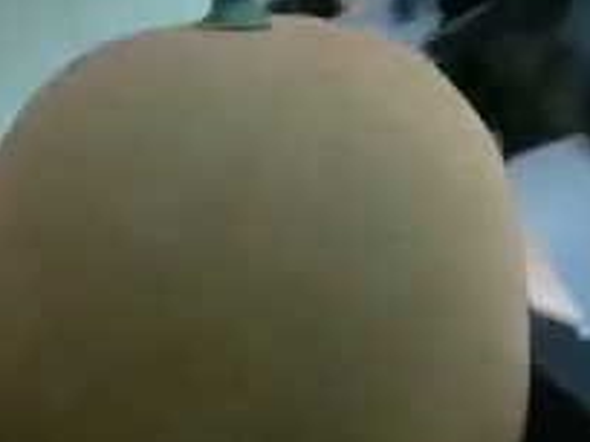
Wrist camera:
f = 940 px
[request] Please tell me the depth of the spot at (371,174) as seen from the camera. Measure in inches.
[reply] roughly 2.8 inches
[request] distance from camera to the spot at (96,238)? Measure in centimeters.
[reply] roughly 6.9 centimeters
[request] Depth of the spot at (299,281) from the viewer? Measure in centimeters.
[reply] roughly 7.0 centimeters
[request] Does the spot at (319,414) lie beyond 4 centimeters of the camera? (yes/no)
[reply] yes
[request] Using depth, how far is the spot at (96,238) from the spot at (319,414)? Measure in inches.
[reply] roughly 0.8 inches
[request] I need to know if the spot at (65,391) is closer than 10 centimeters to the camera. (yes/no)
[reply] yes
